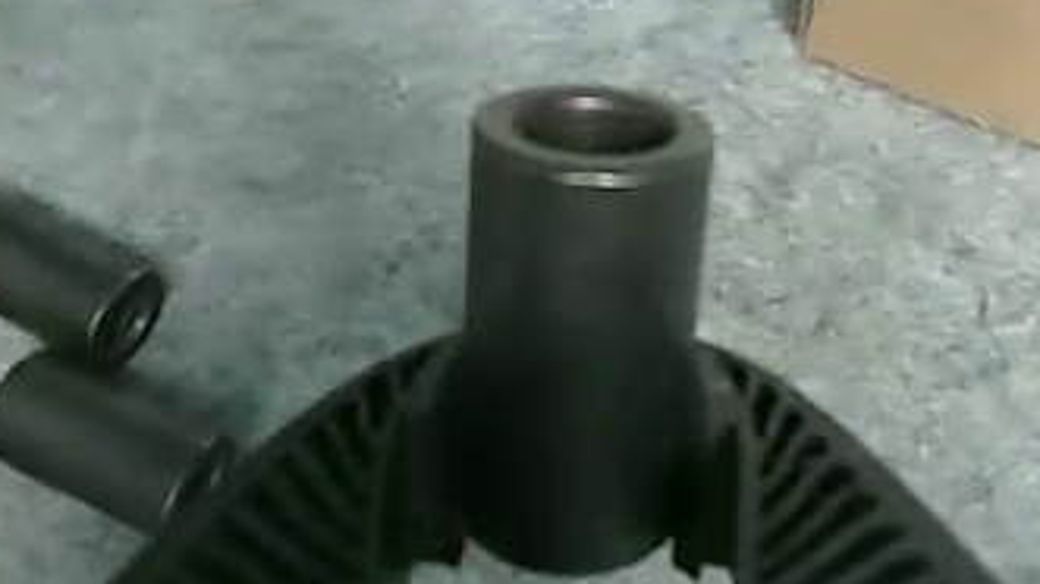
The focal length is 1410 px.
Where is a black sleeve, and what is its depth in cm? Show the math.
Pixel: (589, 299)
Opposite edges: (567, 574), (590, 87)
Size in the image = √((590 − 567)² + (574 − 87)²) = 488 px
Physical size ≈ 3.6 cm
Distance = focal length × physical size ÷ size in the image = 1410 × 3.6 ÷ 488 = 10.4 cm
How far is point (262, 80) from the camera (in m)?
0.269
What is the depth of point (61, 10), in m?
0.274
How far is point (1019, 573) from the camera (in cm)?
22.3
